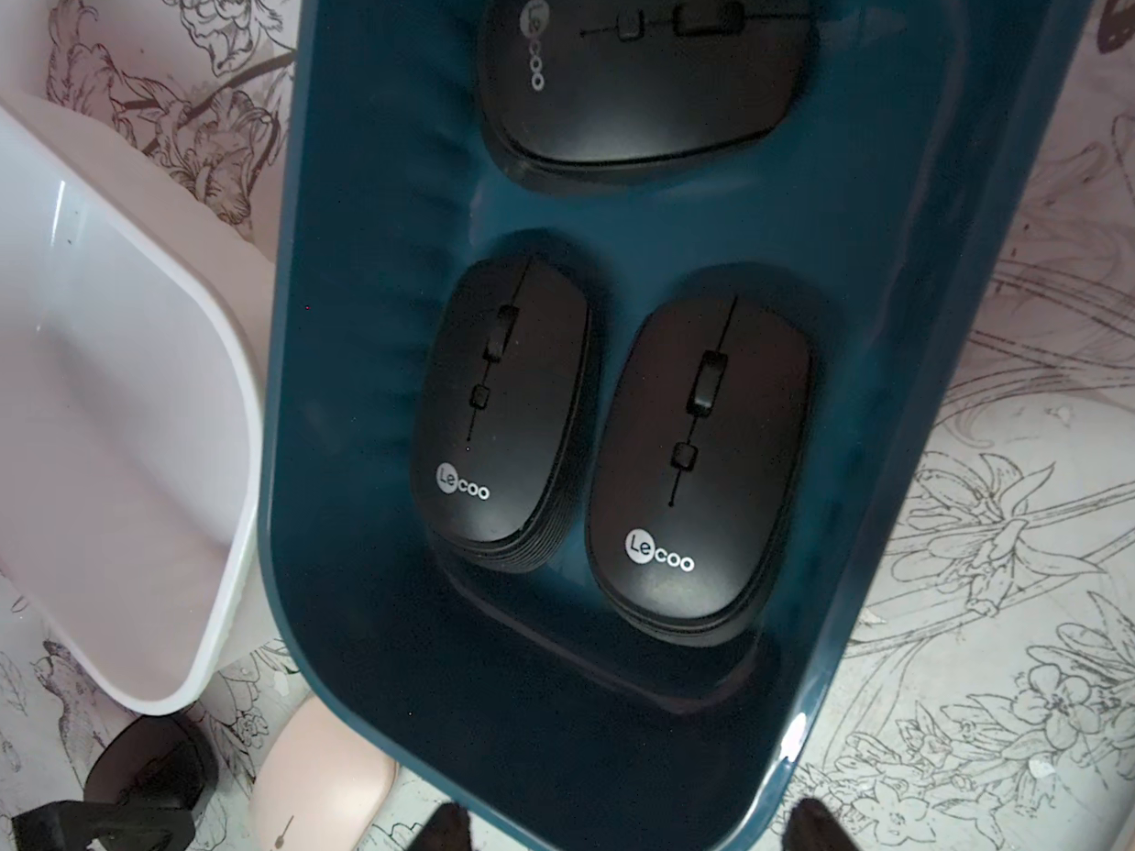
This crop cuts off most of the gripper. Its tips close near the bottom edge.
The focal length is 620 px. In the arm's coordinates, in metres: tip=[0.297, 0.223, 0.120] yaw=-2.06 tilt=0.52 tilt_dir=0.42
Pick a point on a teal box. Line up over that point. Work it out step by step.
Teal box: at (365, 481)
Where the gripper would land: (769, 620)
Gap right in the image ≈ -0.133 m
Gap up in the image ≈ 0.035 m
Image right, in the arm's axes = (cos(yaw), sin(yaw)) = (cos(-2.06), sin(-2.06)) = (-0.470, -0.883)
Image up, in the arm's axes = (-sin(yaw), cos(yaw)) = (0.883, -0.470)
Move = gap right × image right + gap up × image up = -0.133 × (-0.470, -0.883) + 0.035 × (0.883, -0.470) = (0.093, 0.101) m
Goal = tip + move = (0.297, 0.223) + (0.093, 0.101) = (0.390, 0.324) m
Distance to move = √(0.093² + 0.101²) = 0.137 m
Lined up before the move (within 0.02 m)? 0.137 ≥ 0.02, so no
